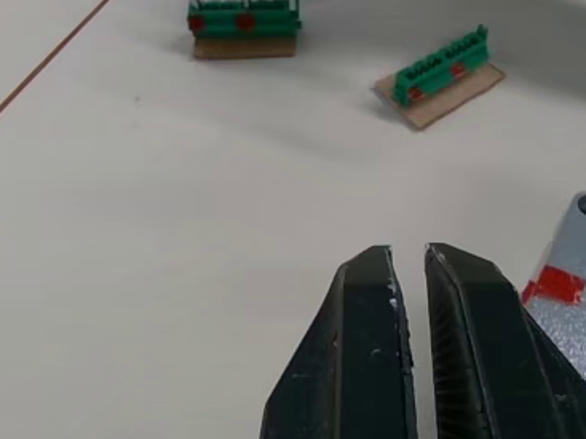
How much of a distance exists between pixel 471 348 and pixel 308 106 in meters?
0.195

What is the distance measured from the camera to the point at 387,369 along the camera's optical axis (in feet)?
0.221

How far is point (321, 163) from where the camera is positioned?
0.239 m

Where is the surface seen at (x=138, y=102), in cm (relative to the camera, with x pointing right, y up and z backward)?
(-6.2, 4.7, -25.8)

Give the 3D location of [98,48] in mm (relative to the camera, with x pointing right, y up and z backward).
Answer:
(-83, 73, -277)

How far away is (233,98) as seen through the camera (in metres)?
0.257

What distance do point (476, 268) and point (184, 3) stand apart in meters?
0.245

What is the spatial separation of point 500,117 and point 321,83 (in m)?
0.075

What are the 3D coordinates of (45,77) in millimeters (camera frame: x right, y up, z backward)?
(-102, 59, -268)

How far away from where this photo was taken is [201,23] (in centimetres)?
26.2

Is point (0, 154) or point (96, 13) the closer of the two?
point (0, 154)

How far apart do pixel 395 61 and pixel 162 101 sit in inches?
3.88

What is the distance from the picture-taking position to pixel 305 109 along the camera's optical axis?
0.254 m

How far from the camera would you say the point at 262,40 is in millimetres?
267

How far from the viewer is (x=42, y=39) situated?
0.927 ft

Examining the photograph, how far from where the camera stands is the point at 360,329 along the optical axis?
73mm

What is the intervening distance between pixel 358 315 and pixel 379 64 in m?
0.208

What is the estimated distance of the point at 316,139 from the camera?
245mm

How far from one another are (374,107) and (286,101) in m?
0.036
